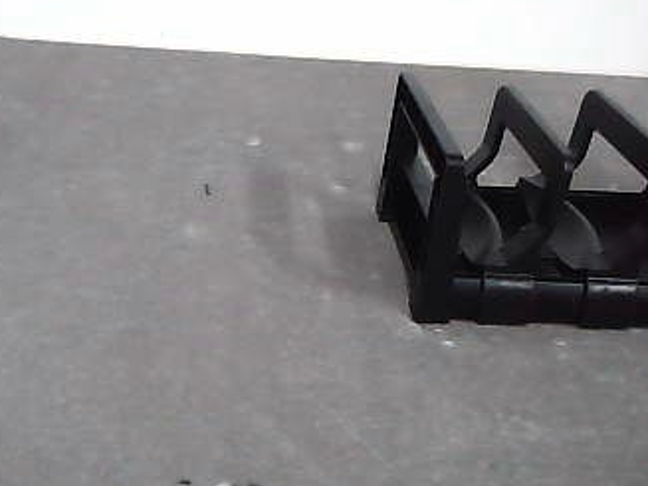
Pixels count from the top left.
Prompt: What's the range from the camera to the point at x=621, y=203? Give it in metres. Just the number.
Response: 0.513

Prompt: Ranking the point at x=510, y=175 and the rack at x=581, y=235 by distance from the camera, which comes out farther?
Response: point at x=510, y=175

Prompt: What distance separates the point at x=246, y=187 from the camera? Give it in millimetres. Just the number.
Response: 524

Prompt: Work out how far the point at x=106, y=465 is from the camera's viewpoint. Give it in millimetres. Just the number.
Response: 303

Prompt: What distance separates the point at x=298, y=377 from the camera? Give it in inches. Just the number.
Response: 14.3

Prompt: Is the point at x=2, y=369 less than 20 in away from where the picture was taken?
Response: Yes

